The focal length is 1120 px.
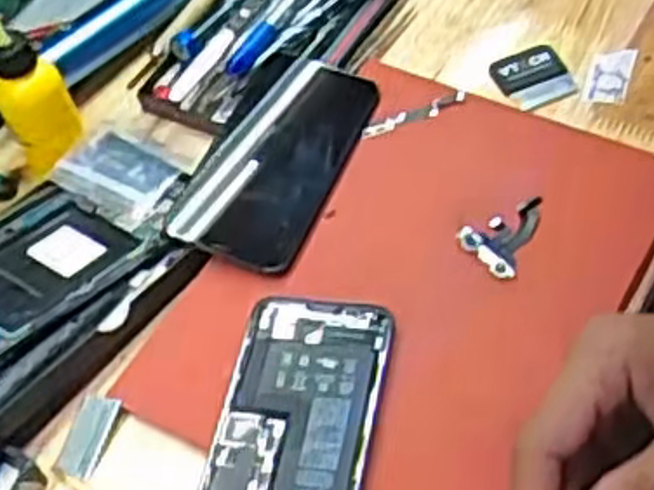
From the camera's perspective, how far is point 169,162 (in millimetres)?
619

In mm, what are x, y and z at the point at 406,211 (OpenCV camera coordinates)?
(41, -17, 570)

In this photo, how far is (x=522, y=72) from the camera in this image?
0.629 meters

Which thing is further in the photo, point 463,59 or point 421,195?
point 463,59

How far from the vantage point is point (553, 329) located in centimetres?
53.0

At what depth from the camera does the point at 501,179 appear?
22.65 inches

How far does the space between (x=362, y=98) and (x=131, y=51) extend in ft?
0.481

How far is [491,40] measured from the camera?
2.121ft

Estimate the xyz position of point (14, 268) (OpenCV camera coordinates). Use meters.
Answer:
(-0.153, 0.011, 0.559)

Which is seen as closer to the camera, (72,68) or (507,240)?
(507,240)

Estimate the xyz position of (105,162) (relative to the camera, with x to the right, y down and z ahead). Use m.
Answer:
(-0.119, -0.044, 0.608)

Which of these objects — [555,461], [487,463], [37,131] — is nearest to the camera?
[555,461]

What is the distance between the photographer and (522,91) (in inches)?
24.37

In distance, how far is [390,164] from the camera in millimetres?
588

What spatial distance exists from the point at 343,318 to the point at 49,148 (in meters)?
0.200

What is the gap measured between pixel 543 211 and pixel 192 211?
0.180m

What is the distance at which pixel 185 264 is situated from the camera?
0.558 metres

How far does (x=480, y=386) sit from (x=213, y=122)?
0.227m

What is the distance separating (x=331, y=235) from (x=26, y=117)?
174mm

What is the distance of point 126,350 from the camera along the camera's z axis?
0.541 m

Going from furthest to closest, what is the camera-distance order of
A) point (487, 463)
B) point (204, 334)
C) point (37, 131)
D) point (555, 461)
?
point (37, 131)
point (204, 334)
point (487, 463)
point (555, 461)

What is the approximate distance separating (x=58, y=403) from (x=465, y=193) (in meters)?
0.224

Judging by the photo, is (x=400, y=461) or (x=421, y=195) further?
(x=421, y=195)
